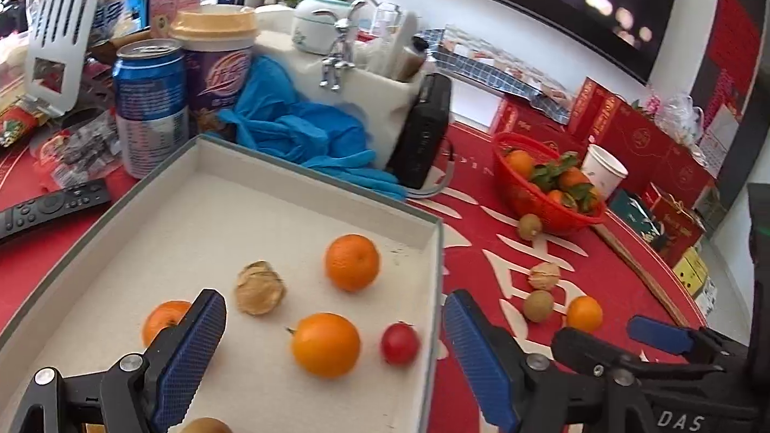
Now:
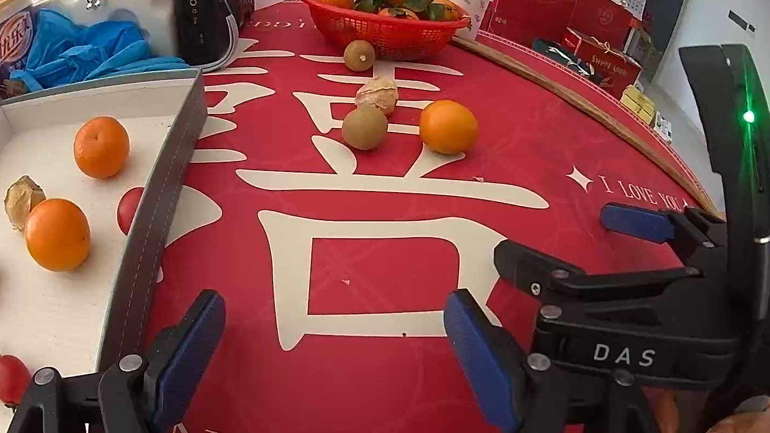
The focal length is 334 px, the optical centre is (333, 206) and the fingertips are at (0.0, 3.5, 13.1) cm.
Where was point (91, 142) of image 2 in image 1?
[355, 261]
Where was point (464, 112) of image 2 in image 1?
[597, 307]
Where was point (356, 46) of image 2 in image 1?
[531, 221]
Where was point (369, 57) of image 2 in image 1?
[537, 231]
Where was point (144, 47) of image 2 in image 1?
[372, 157]
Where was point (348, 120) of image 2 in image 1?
[533, 299]
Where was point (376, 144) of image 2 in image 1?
[543, 320]
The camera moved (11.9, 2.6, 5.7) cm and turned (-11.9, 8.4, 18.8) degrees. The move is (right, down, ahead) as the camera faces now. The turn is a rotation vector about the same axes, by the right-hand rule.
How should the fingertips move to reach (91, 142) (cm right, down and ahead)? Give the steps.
Match in image 1: (355, 261)
Lens distortion: too large to triangulate
Estimated depth ≈ 14.3 cm
Right of the camera ≈ -13.0 cm
Down from the camera ≈ -3.4 cm
From the fingertips = (right, down, depth) − fingertips = (-13.0, -3.4, 14.3) − (0.0, 3.5, 13.1) = (-13.0, -6.9, 1.2) cm
Would the fingertips close on that exact spot? no
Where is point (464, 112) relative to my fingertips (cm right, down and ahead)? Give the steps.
Match in image 1: (597, 307)
Lens distortion: too large to triangulate
Estimated depth ≈ 18.3 cm
Right of the camera ≈ 7.9 cm
Down from the camera ≈ -5.6 cm
From the fingertips = (right, down, depth) − fingertips = (7.9, -5.6, 18.3) − (0.0, 3.5, 13.1) = (7.9, -9.1, 5.2) cm
Would the fingertips close on that exact spot? no
